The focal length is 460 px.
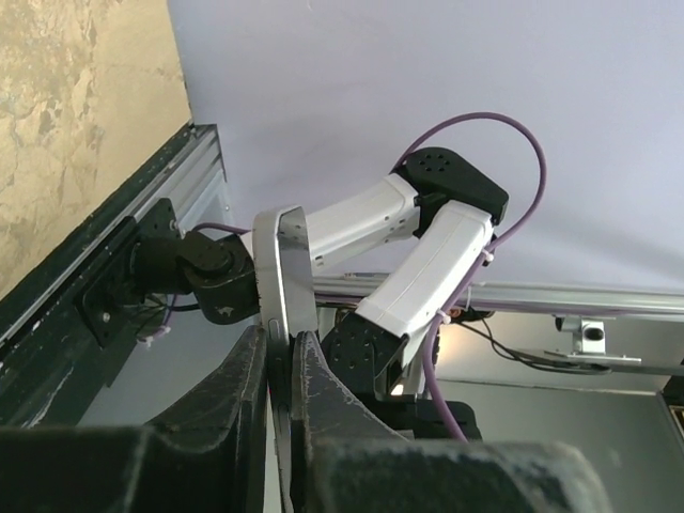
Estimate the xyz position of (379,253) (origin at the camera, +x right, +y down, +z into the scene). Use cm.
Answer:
(6.3, -0.4, 79.1)

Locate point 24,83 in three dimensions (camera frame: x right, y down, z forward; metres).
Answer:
(-0.251, -0.137, 0.343)

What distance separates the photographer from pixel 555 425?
294.8 cm

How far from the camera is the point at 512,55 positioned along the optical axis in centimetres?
61.0

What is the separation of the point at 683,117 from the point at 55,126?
744 millimetres

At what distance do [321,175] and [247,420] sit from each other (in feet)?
2.256

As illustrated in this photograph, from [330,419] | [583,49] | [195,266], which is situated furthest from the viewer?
[583,49]

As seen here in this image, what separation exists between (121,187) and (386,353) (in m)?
0.331

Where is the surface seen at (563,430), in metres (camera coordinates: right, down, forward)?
(1.370, 1.078, 2.925)

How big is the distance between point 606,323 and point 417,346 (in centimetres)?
56.9

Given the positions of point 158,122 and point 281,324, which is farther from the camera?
point 158,122

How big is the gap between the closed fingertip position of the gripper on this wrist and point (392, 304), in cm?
28.3

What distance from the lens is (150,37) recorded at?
0.523 metres

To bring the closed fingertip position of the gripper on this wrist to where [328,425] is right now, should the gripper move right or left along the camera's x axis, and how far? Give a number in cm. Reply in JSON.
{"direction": "right", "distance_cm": 1.7}

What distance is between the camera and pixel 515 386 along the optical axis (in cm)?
314.8

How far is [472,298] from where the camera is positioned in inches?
31.61

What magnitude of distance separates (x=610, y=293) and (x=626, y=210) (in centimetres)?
15.8

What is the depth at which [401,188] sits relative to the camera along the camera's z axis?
51.6 cm

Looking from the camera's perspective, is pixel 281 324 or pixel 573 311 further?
pixel 573 311

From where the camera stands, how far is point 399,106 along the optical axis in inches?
26.20

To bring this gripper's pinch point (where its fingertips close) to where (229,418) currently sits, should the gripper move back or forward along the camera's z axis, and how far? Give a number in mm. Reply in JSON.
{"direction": "back", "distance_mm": 72}

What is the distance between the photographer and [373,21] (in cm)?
60.4

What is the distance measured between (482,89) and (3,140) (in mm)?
561

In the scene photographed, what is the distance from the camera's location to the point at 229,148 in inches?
28.85

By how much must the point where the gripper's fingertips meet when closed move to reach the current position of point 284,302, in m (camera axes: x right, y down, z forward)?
(0.002, -0.012, -0.014)

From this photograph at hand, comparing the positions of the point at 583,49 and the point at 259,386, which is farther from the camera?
the point at 583,49

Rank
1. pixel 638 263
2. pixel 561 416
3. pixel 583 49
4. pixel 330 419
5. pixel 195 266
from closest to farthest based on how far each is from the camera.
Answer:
pixel 330 419, pixel 195 266, pixel 583 49, pixel 638 263, pixel 561 416
